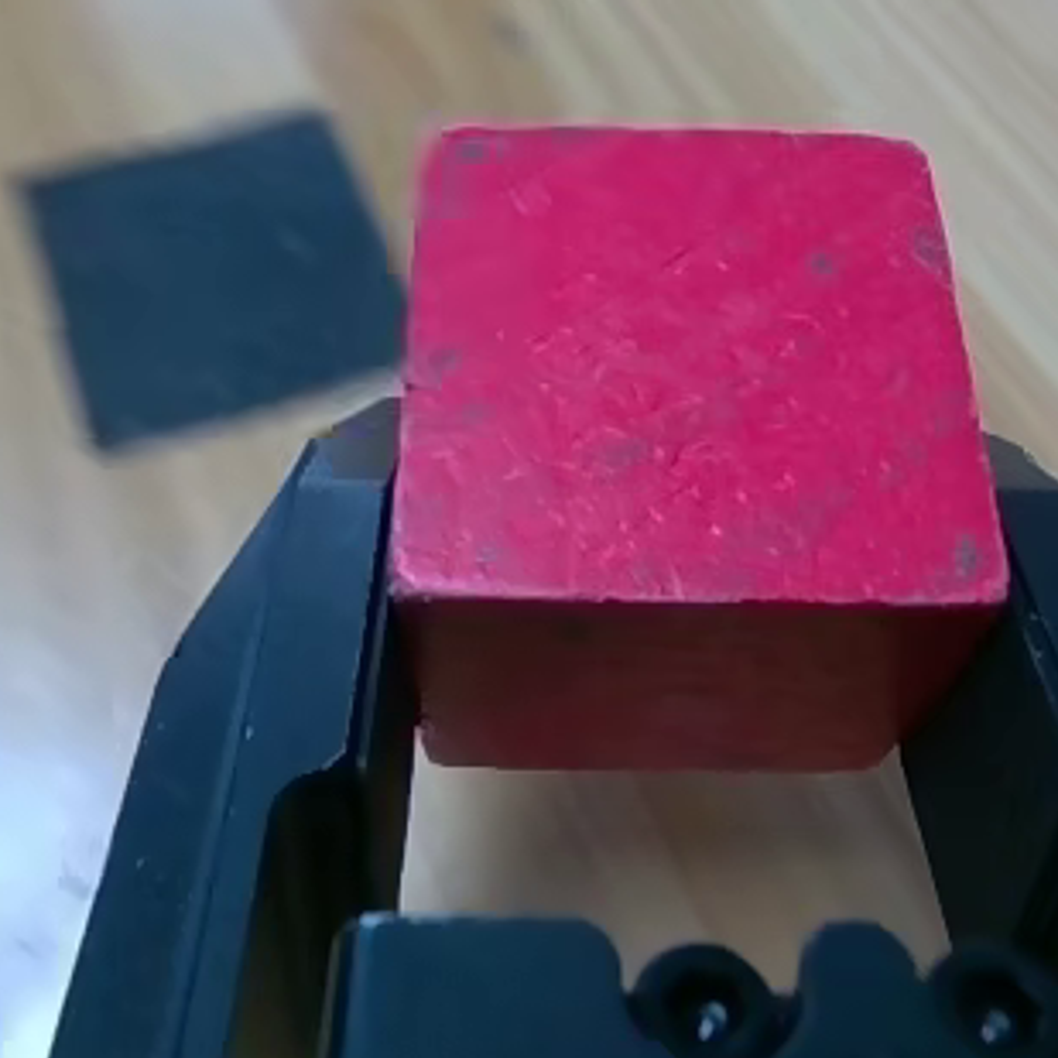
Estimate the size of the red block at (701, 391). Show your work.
Actual size ≈ 5.3 cm
Edges: (694, 769), (706, 133)
Size in pixels = sqrt((706 - 694)^2 + (769 - 133)^2) = 636 px
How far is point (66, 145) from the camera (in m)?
0.21
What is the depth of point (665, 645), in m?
0.10
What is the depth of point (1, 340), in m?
0.19
